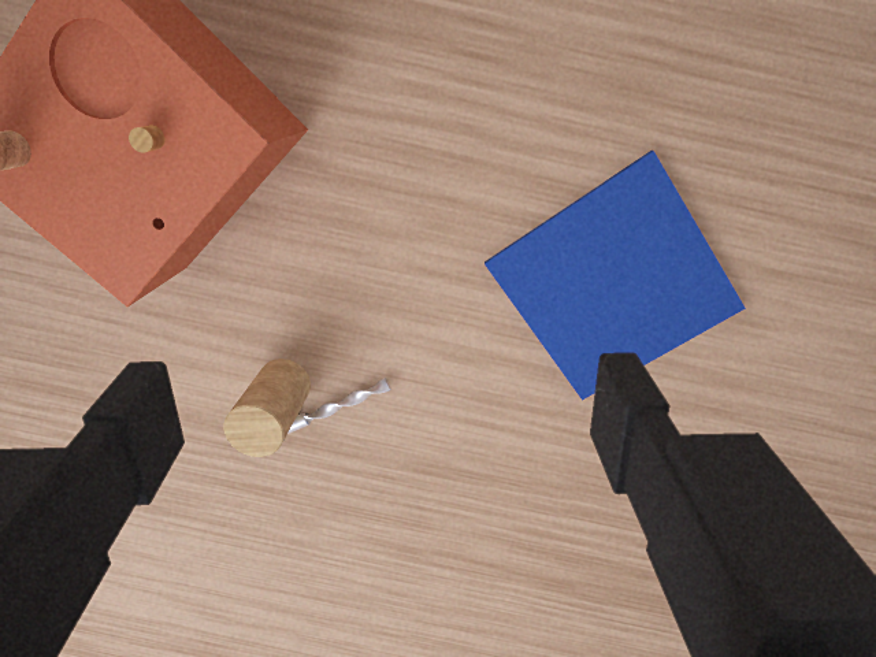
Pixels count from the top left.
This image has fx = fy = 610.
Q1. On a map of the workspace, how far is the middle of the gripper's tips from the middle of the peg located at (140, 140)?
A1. 12 centimetres

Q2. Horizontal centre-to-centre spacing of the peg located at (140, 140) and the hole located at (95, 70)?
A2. 3 centimetres

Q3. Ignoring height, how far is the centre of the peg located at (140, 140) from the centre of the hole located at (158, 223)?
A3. 3 centimetres

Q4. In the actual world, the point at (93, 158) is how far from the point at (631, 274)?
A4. 24 centimetres

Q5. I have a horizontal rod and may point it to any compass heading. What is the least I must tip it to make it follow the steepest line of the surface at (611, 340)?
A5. 0 deg

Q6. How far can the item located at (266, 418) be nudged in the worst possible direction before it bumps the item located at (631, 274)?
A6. 12 centimetres

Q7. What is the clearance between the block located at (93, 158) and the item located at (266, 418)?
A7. 7 centimetres

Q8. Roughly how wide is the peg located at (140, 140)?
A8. 1 centimetre

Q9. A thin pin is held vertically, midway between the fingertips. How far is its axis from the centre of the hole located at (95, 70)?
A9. 14 centimetres

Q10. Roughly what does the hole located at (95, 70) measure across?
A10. 3 centimetres

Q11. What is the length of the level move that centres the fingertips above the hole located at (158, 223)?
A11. 11 centimetres

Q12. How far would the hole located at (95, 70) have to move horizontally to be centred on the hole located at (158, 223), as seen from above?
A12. 6 centimetres

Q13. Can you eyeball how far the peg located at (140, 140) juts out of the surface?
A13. 1 centimetre

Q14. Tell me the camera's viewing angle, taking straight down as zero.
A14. 23 deg

